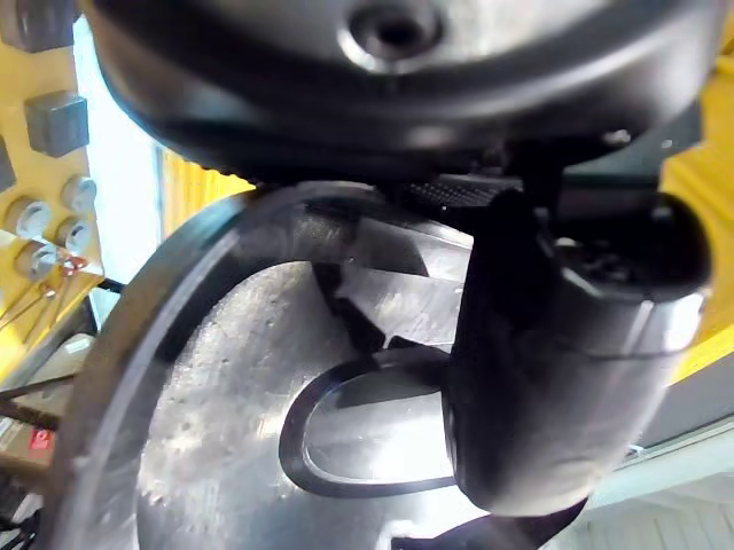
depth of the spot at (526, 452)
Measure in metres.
About 0.064 m from the camera.
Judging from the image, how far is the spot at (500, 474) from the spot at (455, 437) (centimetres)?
Approximately 1.1 cm.
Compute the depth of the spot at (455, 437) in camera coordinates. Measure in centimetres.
It's 7.8 cm away.
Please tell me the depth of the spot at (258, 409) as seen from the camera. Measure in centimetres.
Depth: 8.8 cm.
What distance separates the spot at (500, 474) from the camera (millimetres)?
The spot at (500, 474) sits about 70 mm away.
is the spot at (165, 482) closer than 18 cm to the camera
Yes
